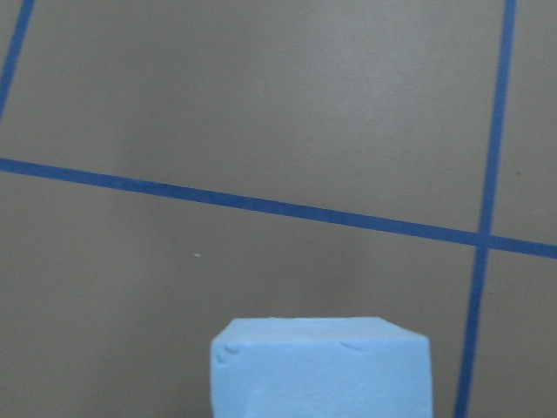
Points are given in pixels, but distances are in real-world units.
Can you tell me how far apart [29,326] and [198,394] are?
130 mm

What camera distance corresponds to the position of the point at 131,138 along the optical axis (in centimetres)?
30.6

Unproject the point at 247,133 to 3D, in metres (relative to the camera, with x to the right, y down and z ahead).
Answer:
(-0.024, -0.057, 0.308)

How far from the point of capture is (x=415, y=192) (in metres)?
0.305

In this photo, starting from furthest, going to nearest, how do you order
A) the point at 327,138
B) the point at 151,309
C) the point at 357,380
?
1. the point at 327,138
2. the point at 151,309
3. the point at 357,380

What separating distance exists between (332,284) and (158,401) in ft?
0.482

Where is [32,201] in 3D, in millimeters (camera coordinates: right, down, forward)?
(-183, -4, 297)

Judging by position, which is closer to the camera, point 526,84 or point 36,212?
point 36,212

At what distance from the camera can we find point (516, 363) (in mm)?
288

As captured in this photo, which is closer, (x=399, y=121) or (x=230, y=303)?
(x=230, y=303)

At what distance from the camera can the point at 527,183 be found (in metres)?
0.308

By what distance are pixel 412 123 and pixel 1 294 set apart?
0.331 meters

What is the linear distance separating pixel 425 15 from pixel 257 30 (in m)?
0.138

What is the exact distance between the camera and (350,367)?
0.120 meters

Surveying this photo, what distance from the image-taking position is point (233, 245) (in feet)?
0.971

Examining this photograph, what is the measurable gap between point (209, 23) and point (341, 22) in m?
0.106

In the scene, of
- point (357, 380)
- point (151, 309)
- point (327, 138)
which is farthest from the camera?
point (327, 138)

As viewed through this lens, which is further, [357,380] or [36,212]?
[36,212]

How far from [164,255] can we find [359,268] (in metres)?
0.143

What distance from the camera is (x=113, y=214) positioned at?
0.297 m

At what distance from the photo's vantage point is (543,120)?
31.6 cm

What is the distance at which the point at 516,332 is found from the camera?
291 millimetres

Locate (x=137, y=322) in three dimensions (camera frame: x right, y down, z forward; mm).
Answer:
(-101, 82, 287)
